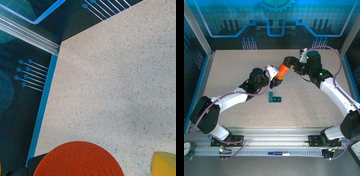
Q: What's the lateral misalignment of the cap @ (x=79, y=174) relative to the jaws? Use a full sentence.
A: The TCP must translate sideways to align with the cap @ (x=79, y=174), by 0.2 cm right.
